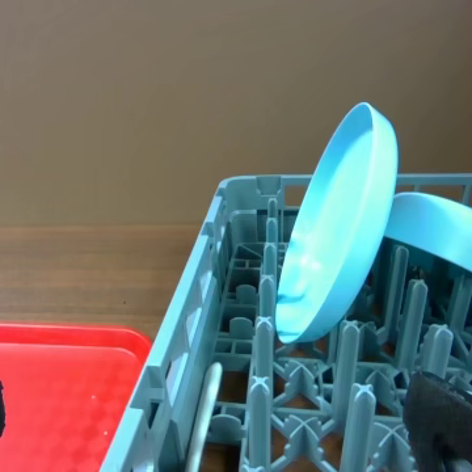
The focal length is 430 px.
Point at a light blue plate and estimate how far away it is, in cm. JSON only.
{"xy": [331, 283], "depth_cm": 24.6}
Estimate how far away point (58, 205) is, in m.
0.660
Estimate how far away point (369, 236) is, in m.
0.237
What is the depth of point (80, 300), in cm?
47.8
